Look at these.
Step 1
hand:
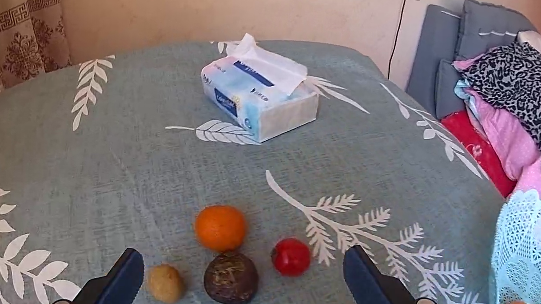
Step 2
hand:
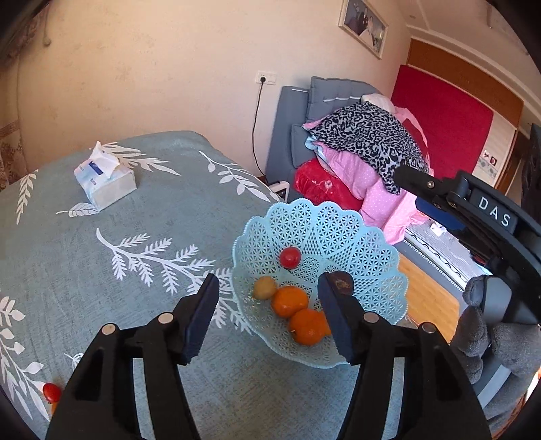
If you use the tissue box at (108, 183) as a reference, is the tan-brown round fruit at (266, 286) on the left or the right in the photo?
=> Right
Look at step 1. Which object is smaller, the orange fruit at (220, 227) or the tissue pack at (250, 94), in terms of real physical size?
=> The orange fruit
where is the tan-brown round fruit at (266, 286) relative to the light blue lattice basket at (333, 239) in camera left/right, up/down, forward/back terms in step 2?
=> Left 9.9 cm, down 4.5 cm, back 7.9 cm
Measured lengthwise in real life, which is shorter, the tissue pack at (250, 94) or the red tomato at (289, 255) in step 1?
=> The red tomato
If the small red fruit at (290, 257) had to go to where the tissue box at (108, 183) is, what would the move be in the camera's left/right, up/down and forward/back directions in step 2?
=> Left 29.3 cm, up 10.8 cm, forward 0.7 cm
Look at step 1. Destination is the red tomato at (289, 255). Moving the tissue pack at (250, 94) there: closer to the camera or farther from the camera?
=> Closer
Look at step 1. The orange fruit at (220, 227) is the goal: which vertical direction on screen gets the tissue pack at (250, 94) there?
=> Down
